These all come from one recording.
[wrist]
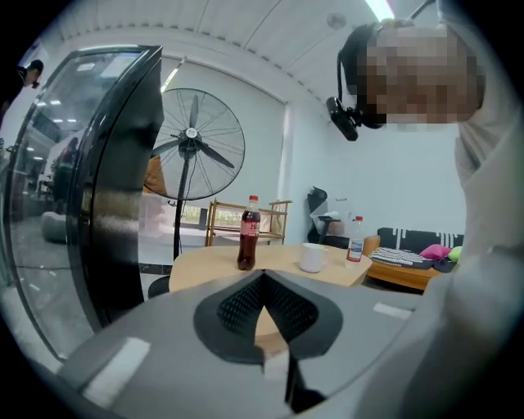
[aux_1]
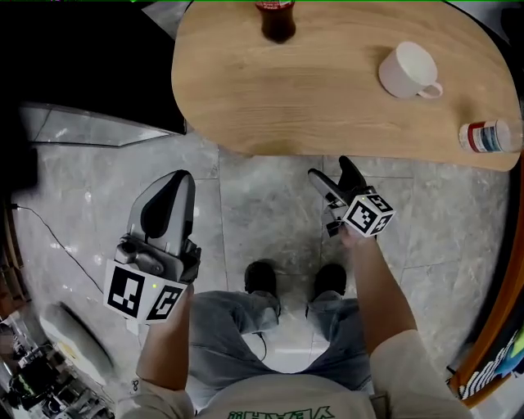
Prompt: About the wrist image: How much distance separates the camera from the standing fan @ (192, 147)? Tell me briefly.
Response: The standing fan @ (192, 147) sits 0.658 m from the camera.

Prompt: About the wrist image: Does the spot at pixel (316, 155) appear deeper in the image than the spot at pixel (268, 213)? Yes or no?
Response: yes

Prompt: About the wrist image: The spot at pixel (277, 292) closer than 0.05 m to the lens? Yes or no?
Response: no

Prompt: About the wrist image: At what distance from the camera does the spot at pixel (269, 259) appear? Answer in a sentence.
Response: The distance from the camera to the spot at pixel (269, 259) is 0.511 m.

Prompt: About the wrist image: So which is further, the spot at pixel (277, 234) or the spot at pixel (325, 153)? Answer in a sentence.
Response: Ranking the spot at pixel (277, 234) and the spot at pixel (325, 153) by depth, the farther comes out as the spot at pixel (325, 153).

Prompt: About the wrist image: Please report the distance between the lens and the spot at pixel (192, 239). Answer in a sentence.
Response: In camera coordinates, the spot at pixel (192, 239) has a depth of 0.950 m.

